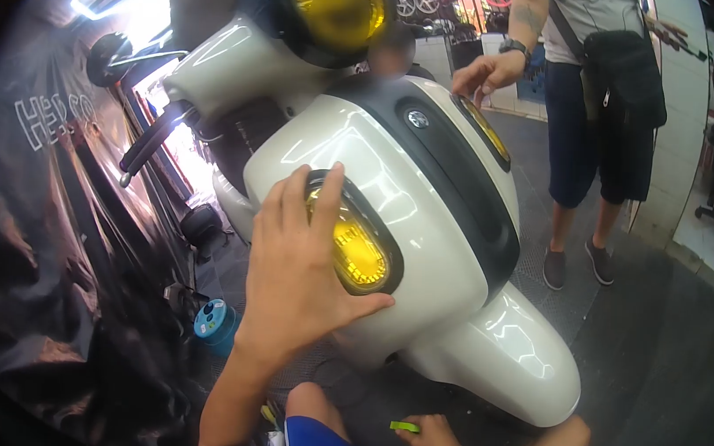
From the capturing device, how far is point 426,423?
388 millimetres

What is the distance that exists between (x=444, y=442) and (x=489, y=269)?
0.336 meters

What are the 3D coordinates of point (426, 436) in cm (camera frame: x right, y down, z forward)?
(12.2, 38.3, 36.4)

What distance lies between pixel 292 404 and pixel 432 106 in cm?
69.9

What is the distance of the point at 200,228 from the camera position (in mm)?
1993

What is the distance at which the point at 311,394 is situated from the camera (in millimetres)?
570

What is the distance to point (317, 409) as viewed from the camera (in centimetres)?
54.0

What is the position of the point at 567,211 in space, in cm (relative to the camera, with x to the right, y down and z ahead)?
(77.7, -6.2, 78.3)

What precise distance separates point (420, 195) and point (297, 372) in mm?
1000

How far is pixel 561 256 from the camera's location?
93.9 cm

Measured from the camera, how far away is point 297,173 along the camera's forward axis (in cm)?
25.7

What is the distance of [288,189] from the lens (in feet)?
0.800

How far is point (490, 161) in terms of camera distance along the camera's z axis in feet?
1.135

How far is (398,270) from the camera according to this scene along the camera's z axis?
278 millimetres

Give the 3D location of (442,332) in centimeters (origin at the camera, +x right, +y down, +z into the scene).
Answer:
(13.4, 17.2, 38.8)

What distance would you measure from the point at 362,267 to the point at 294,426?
0.503m

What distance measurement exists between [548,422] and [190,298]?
5.702 feet
